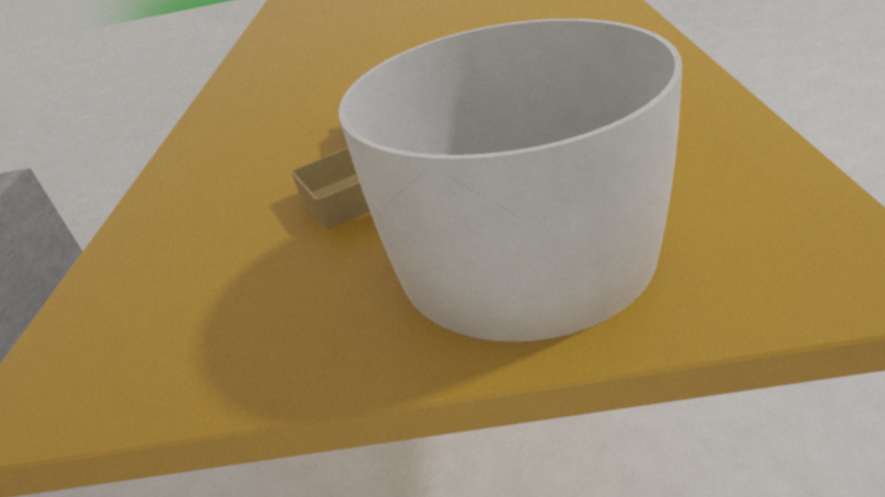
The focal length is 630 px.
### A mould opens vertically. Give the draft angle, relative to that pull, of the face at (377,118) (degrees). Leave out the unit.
1

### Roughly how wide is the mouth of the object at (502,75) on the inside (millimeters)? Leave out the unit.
200

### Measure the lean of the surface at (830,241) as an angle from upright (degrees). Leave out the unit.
90

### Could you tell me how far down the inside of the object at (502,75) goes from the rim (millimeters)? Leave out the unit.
134

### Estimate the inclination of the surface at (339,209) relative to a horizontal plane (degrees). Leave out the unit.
90

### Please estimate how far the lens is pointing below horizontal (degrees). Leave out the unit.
35

